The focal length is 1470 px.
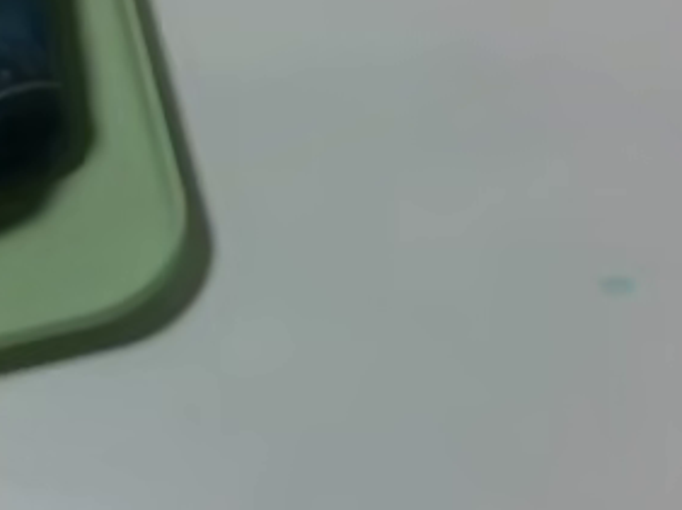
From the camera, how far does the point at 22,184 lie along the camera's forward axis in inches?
17.47

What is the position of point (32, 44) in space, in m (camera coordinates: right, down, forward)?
(-0.096, -0.066, 0.455)

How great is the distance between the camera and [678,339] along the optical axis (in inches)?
16.06

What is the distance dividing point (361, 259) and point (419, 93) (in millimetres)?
65

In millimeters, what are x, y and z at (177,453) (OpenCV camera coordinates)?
(-44, 53, 391)

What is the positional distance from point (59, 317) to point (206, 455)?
0.202 feet

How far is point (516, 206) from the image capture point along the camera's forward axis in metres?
0.437

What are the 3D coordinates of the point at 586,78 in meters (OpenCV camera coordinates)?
(0.075, -0.054, 0.464)

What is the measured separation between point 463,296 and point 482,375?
2.7cm

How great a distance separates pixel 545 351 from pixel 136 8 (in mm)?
179

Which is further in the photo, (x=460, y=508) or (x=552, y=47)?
(x=552, y=47)

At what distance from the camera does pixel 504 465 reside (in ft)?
1.267

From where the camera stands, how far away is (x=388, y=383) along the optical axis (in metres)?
0.403

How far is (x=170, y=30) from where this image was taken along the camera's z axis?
1.565ft

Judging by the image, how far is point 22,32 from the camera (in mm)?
453

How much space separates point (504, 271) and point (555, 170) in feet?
0.132

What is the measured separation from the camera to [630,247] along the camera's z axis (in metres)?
0.427

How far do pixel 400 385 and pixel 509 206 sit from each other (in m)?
0.069

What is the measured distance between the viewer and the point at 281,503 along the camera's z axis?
1.251ft
